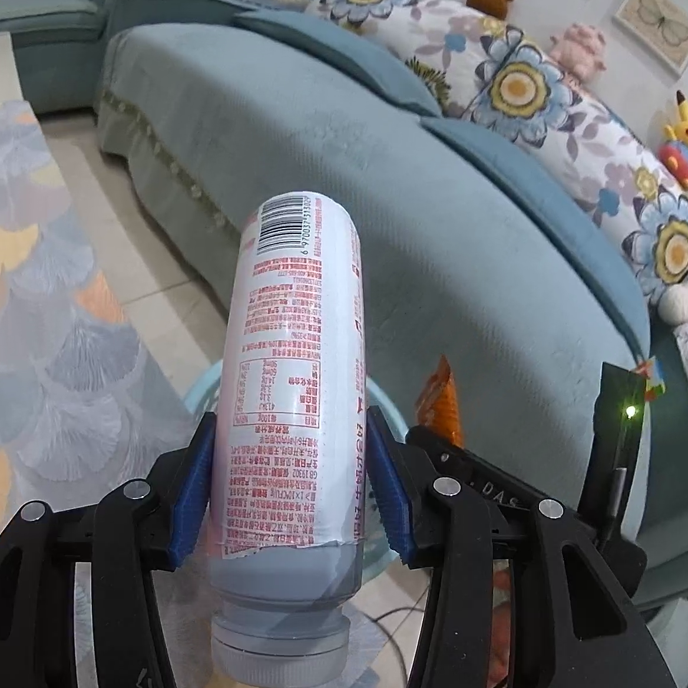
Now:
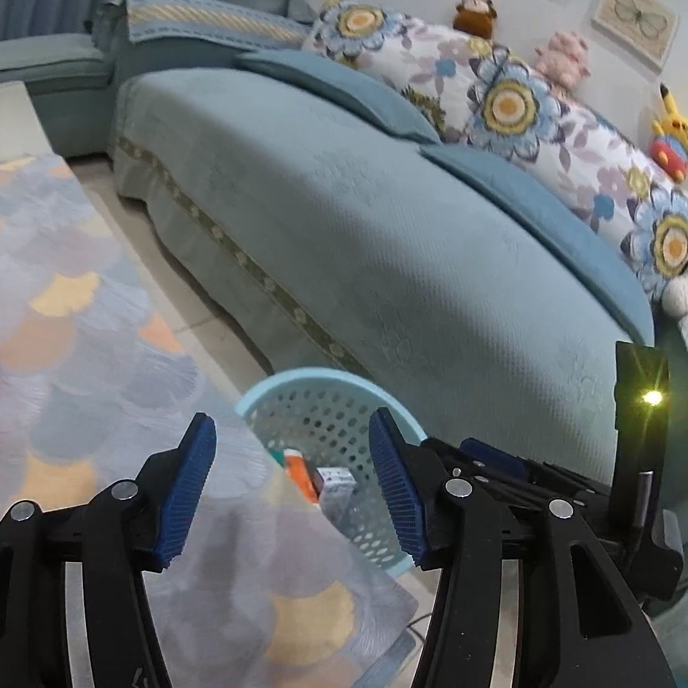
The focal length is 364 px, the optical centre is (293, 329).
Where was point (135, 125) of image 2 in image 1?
[122, 78]
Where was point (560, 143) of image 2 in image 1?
[568, 132]
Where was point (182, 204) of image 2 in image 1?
[163, 160]
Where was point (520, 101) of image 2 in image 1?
[530, 85]
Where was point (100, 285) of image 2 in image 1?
[39, 240]
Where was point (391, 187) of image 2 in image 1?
[387, 154]
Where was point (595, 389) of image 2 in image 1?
[590, 392]
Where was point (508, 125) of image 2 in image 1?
[515, 107]
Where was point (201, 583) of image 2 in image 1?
hidden
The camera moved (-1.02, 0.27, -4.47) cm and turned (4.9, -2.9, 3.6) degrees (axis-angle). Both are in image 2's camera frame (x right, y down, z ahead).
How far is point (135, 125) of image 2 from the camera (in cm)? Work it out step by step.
Match in image 1: (122, 78)
Lens distortion: too large to triangulate
Estimated depth ≈ 79.4 cm
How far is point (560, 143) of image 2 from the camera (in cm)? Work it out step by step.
Match in image 1: (568, 132)
Lens distortion: too large to triangulate
Estimated depth ≈ 62.3 cm
